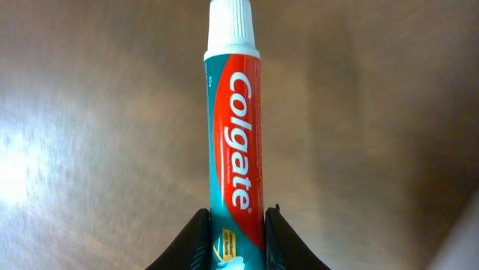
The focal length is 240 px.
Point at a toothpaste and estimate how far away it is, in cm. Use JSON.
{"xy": [232, 55], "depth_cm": 8.1}
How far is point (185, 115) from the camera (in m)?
0.156
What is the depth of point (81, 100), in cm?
15.6
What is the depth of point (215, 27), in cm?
8.4
